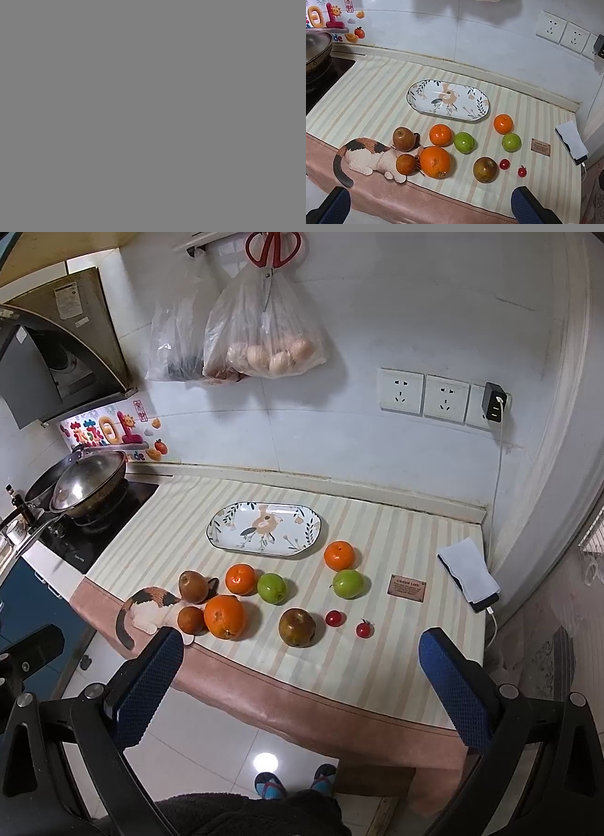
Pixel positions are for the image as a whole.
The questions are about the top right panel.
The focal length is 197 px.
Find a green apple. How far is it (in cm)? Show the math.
Position in the image: (463, 142)
Edge pixels: (455, 134), (472, 151)
Span in pixels = sqrt((472 - 455)^2 + (151 - 134)^2) = 24 px
Real span ≈ 6.7 cm
Depth = focal length * real span / span in pixels = 197 * 6.7 / 24 = 55.0 cm
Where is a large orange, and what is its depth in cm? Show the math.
Position in the image: (434, 162)
Edge pixels: (432, 178), (437, 146)
Span in pixels = sqrt((437 - 432)^2 + (178 - 146)^2) = 32 px
Real span ≈ 7.6 cm
Depth = focal length * real span / span in pixels = 197 * 7.6 / 32 = 46.8 cm
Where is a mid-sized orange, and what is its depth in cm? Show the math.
Position in the image: (440, 135)
Edge pixels: (428, 134), (453, 137)
Span in pixels = sqrt((453 - 428)^2 + (137 - 134)^2) = 25 px
Real span ≈ 6.8 cm
Depth = focal length * real span / span in pixels = 197 * 6.8 / 25 = 53.6 cm
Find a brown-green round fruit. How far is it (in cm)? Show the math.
Position in the image: (485, 169)
Edge pixels: (476, 179), (494, 161)
Span in pixels = sqrt((494 - 476)^2 + (179 - 161)^2) = 25 px
Real span ≈ 6.4 cm
Depth = focal length * real span / span in pixels = 197 * 6.4 / 25 = 50.4 cm
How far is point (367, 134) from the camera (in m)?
0.58
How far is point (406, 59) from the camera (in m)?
0.79
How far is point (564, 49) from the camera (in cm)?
49.8
